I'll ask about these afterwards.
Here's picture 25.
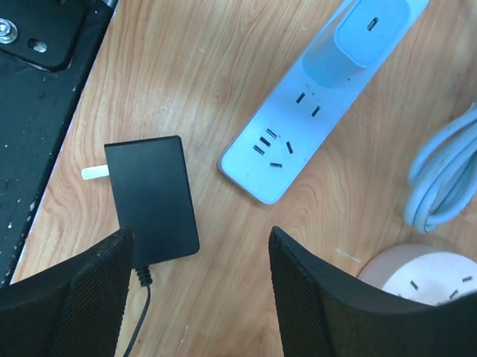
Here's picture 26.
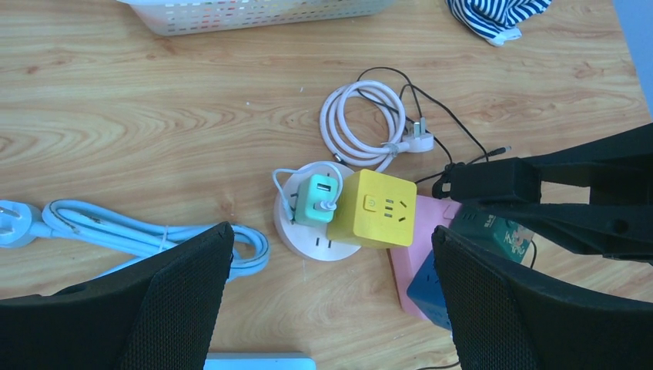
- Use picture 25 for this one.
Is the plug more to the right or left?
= right
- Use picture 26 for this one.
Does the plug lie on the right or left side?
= left
